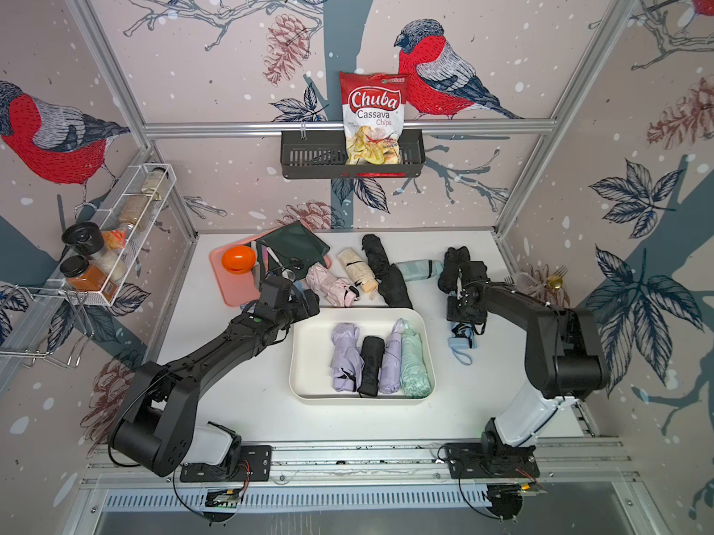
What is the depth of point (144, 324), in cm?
99.5
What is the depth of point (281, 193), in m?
1.17
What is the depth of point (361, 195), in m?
1.19
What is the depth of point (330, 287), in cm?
100.5
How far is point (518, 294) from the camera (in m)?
0.65
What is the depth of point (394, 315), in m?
0.97
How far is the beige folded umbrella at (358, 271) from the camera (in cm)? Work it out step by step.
Opposite edges: (341, 250), (374, 292)
Physical size ≈ 18.3 cm
Apparent size = √((374 − 341)² + (292 − 250)²) = 53 px
Focal length ≈ 320 px
Distance from the camera = focal length × physical size ÷ apparent size = 320 × 18.3 ÷ 53 = 110.5 cm
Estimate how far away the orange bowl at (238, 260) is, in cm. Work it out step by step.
Opposite edges: (221, 260), (255, 260)
Physical size ≈ 10.8 cm
Apparent size = 255 − 221 = 34 px
Distance from the camera = focal length × physical size ÷ apparent size = 320 × 10.8 ÷ 34 = 101.6 cm
